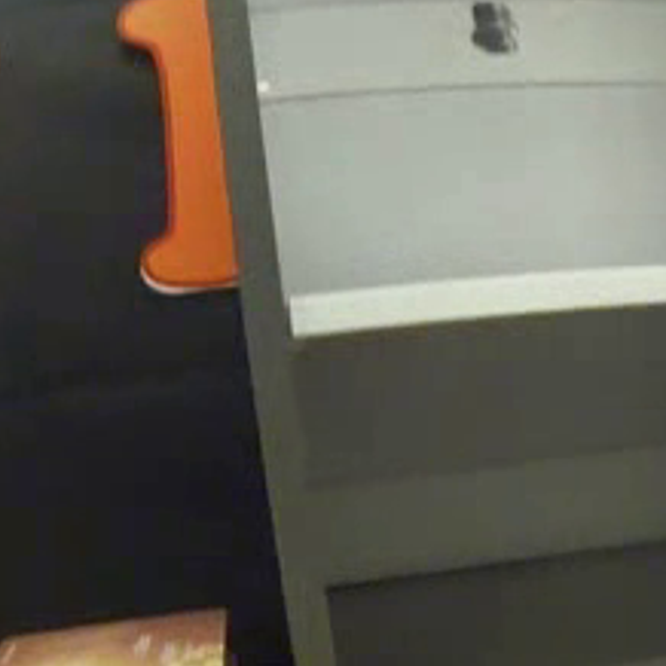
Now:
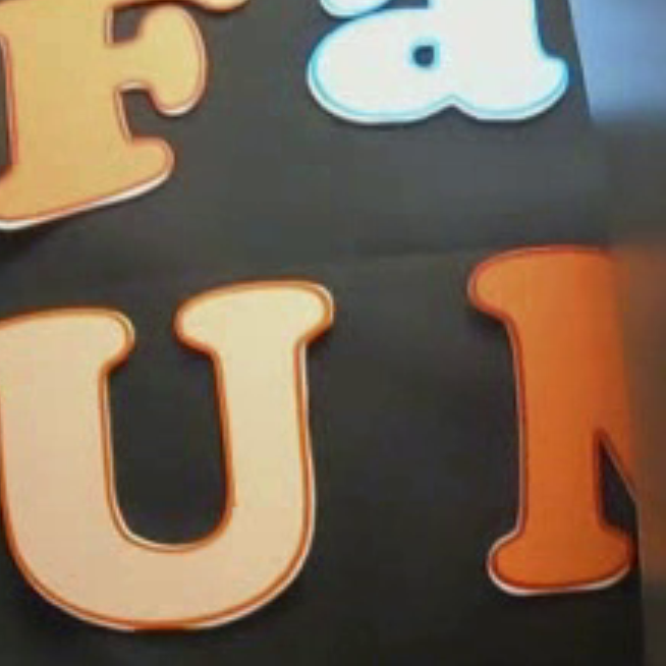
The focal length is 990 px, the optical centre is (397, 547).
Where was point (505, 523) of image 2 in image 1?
[155, 228]
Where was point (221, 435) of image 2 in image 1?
out of view
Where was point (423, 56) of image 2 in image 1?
out of view
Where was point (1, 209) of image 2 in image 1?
out of view
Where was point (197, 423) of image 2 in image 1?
out of view
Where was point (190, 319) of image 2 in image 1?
out of view
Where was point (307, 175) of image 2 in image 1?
out of view
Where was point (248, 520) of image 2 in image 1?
out of view
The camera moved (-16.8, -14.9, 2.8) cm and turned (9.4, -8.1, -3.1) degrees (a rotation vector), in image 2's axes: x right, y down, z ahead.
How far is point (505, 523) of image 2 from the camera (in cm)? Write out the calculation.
Same point in image 1: (155, 228)
Lens distortion: too large to triangulate
Estimated depth ≈ 81.0 cm
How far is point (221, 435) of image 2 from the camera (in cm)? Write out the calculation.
Same point in image 1: out of view, so can't triangulate
Estimated depth ≈ 81.9 cm
